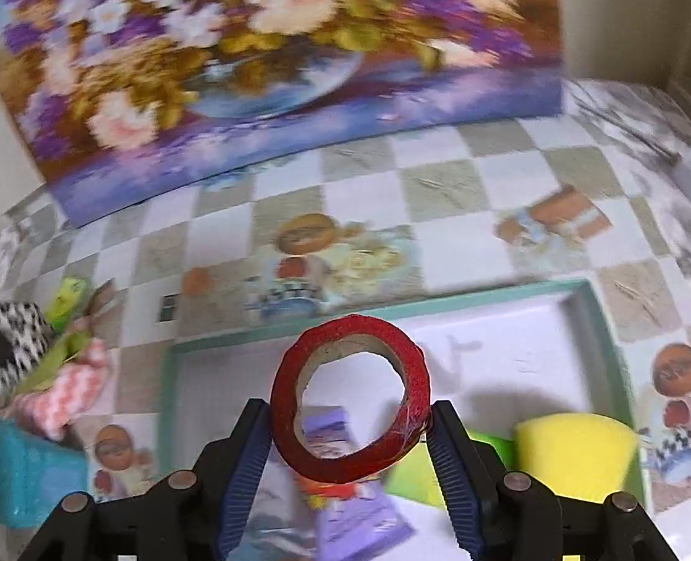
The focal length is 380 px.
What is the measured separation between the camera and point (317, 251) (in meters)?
0.295

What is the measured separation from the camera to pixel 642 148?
0.284 metres

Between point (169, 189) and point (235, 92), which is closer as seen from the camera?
point (235, 92)

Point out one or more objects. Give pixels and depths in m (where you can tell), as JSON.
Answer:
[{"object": "flower painting", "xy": [252, 21], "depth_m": 0.266}, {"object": "teal box", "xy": [23, 472]}, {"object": "yellow sponge", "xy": [573, 459], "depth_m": 0.149}, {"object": "green packet", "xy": [419, 481], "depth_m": 0.177}, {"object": "red tape roll", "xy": [351, 407], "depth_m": 0.229}, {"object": "purple packet", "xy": [357, 521], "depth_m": 0.171}]

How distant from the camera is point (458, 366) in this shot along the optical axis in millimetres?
228

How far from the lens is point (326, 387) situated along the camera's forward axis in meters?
0.239

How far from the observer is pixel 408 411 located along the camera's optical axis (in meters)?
0.108

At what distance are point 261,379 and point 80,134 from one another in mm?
332

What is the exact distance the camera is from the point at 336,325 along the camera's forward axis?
12.8 cm

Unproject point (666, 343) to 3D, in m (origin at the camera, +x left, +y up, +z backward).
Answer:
(-0.233, -0.041, -0.200)

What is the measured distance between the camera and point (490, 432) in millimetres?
204

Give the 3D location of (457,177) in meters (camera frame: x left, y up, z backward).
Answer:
(-0.094, 0.088, -0.301)

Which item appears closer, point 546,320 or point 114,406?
point 546,320

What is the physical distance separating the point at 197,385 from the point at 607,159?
402mm

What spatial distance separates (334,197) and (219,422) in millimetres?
201

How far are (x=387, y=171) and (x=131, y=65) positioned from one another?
267 mm

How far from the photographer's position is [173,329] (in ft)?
0.954

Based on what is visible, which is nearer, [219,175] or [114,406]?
[114,406]
